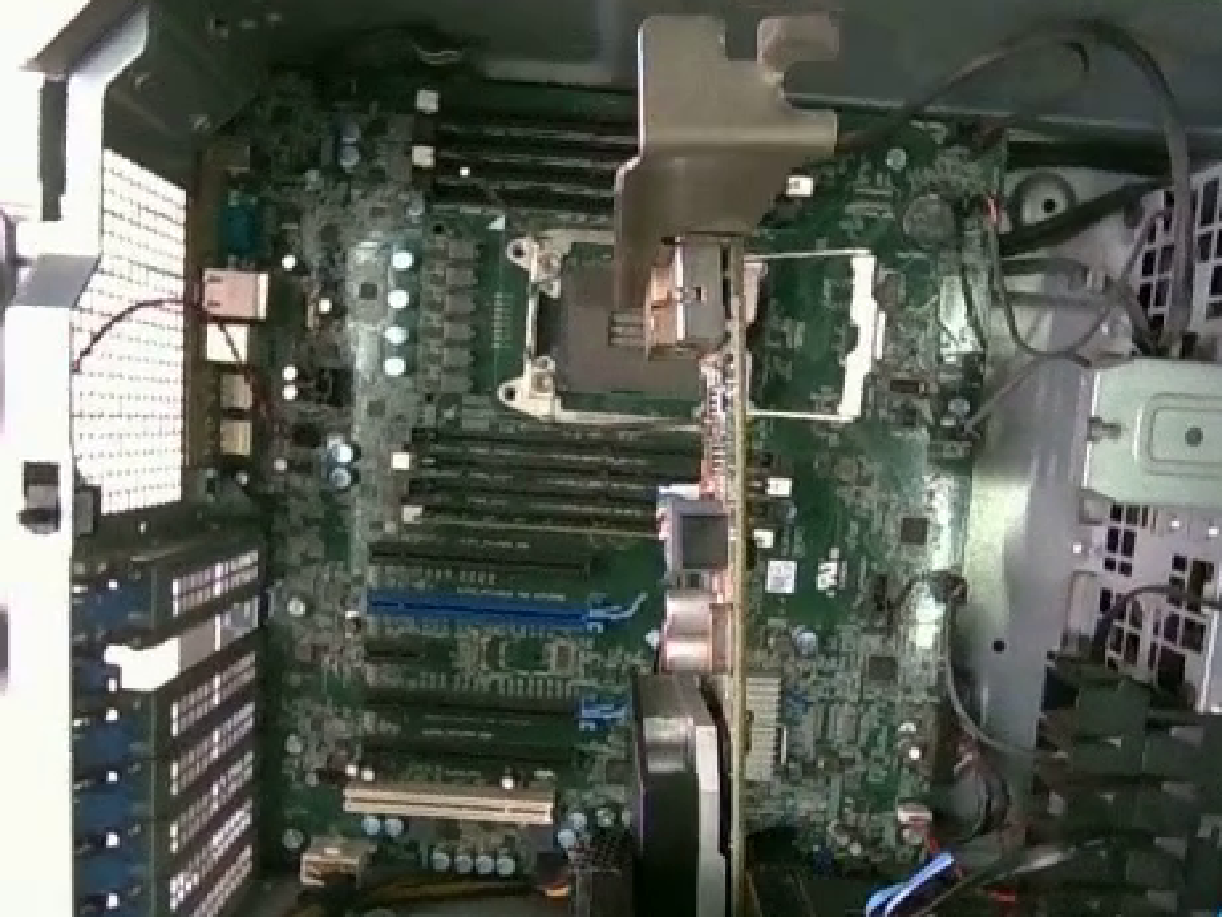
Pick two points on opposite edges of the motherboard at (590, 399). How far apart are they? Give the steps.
Actual span ≈ 31.0 cm
Endpoints: (554, 853), (615, 93)
Span in pixels = √((615 − 554)² + (853 − 93)²) = 762 px
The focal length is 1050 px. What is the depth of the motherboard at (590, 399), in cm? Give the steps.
Depth = focal length × actual span ÷ span in pixels = 1050 × 31.0 ÷ 762 = 42.7 cm
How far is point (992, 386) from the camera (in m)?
0.428
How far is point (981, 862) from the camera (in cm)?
45.6
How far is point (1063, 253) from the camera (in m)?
0.434
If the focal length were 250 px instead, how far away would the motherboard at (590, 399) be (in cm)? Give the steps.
Depth = focal length × actual span ÷ span in pixels = 250 × 31.0 ÷ 762 = 10.2 cm
